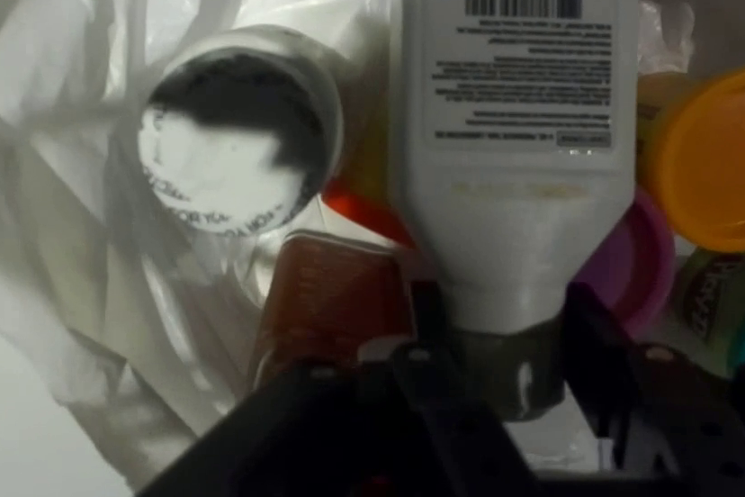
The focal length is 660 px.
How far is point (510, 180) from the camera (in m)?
0.14
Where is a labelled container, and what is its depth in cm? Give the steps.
Position in the image: (740, 133)
Edge pixels: (739, 70), (739, 251)
Apparent size = 251 − 70 = 181 px
Actual size ≈ 5.0 cm
Distance from the camera = focal length × actual size / apparent size = 660 × 5.0 / 181 = 18.2 cm
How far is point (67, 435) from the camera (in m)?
0.26
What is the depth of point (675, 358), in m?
0.13
